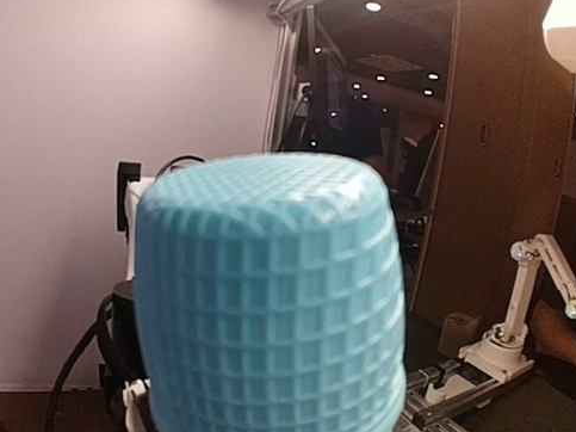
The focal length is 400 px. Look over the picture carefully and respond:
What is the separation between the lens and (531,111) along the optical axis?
214.0cm

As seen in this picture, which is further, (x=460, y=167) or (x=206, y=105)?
(x=460, y=167)

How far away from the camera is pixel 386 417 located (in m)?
0.065

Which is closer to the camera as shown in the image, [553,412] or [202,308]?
[202,308]

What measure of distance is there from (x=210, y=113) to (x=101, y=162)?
0.697 ft

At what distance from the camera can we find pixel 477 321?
2.388 metres

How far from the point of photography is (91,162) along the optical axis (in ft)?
2.046

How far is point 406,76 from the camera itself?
10.833ft

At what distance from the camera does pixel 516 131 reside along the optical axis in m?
2.235

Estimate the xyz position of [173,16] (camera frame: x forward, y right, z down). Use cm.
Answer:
(62.7, -19.9, -35.1)

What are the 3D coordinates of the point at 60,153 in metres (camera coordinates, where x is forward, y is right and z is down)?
(0.595, -0.381, -0.105)

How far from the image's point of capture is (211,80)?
68.7cm

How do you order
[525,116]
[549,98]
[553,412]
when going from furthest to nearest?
[525,116] > [549,98] > [553,412]

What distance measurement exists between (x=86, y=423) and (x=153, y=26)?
0.683 metres

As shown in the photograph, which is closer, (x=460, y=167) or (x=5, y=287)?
(x=5, y=287)

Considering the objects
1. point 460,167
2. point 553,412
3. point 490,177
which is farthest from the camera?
point 460,167

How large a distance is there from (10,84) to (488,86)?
266.2 cm

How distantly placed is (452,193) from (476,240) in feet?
1.278

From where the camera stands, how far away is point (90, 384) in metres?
0.685

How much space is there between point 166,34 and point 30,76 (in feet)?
0.808

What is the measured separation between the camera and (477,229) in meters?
2.575

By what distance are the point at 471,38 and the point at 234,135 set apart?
7.661ft

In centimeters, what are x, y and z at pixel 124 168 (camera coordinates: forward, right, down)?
(43.2, -18.7, -5.4)
